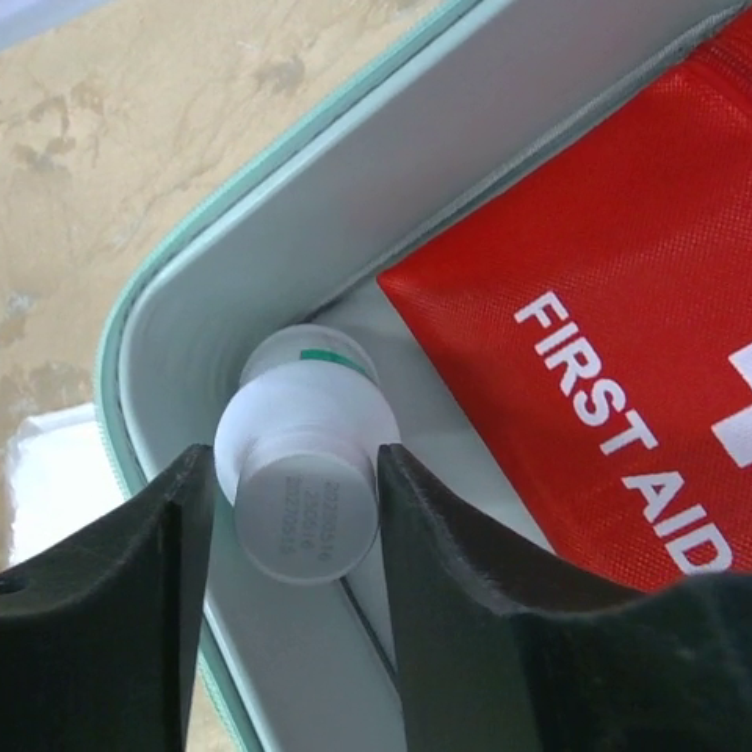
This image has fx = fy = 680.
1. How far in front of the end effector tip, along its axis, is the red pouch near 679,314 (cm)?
3.9 cm
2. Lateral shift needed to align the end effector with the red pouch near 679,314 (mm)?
right by 96 mm
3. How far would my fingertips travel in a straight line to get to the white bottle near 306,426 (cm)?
1.5 cm
